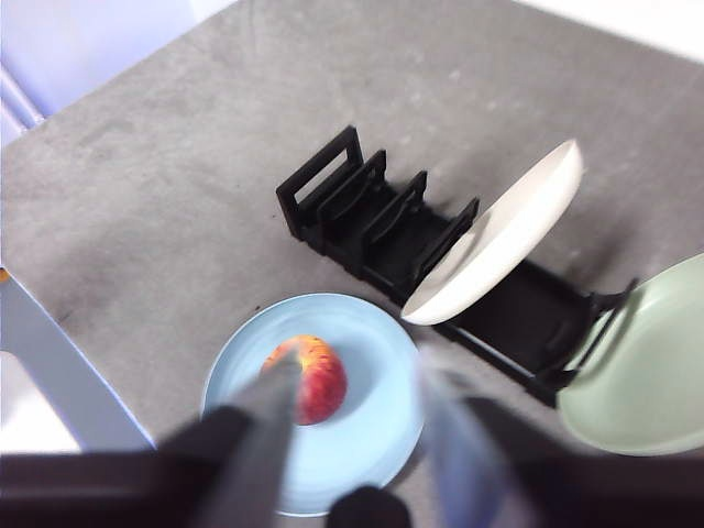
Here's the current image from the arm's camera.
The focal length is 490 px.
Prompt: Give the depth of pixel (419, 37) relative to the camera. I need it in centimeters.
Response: Looks like 74.7 cm.

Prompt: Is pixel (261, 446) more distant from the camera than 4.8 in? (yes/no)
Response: No.

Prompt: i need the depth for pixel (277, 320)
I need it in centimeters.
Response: About 49.5 cm from the camera.

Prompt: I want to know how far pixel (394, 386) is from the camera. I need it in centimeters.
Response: Its depth is about 45.3 cm.

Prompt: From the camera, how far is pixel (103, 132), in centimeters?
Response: That's 69.6 cm.

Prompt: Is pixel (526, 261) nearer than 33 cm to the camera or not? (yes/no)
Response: No.

